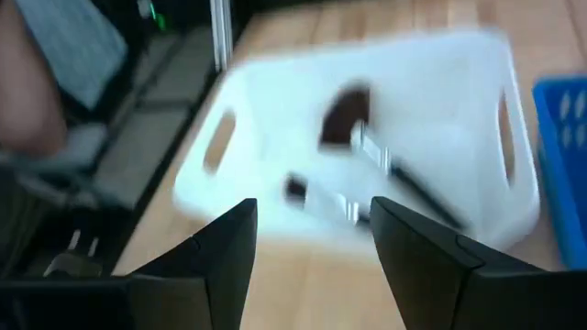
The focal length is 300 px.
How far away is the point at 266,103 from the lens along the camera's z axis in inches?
10.18

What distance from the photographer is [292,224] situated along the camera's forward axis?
0.780ft

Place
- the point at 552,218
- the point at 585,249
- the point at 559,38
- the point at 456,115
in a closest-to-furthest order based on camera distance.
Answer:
the point at 585,249, the point at 552,218, the point at 456,115, the point at 559,38

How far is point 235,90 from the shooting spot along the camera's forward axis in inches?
9.55

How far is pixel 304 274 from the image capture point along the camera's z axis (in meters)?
0.214

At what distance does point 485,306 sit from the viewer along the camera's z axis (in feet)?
0.186

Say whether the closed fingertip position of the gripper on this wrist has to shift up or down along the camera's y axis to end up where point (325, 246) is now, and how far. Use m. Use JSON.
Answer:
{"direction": "down", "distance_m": 0.042}

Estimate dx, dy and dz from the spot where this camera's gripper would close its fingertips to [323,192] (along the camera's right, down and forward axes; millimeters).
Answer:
(15, 5, 134)

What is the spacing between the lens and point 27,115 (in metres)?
0.517

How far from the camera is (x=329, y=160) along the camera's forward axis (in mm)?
258

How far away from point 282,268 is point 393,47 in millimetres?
175

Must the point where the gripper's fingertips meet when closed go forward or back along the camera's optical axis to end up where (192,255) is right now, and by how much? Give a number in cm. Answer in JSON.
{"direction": "back", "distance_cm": 4.4}

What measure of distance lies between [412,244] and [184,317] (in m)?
0.061

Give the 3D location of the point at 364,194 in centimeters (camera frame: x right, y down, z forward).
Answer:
(5.6, 2.4, 22.9)

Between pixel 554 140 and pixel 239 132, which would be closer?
pixel 554 140

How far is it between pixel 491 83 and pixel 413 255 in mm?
149

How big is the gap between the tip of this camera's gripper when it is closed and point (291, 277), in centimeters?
12.5

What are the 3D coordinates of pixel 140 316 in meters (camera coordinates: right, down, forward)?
(-0.019, 0.019, 0.037)

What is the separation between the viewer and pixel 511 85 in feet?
0.506

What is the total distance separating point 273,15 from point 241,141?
0.948 feet

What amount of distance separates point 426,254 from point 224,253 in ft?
0.167

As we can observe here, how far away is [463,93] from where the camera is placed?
0.675 ft

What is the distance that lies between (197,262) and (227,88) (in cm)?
19.7

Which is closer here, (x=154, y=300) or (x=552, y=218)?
(x=154, y=300)

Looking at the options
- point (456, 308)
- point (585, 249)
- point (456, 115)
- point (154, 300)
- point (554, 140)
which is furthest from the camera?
point (456, 115)

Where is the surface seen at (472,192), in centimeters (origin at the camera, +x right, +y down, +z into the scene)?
(12.3, 1.9, 20.2)

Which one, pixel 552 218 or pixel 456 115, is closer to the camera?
pixel 552 218
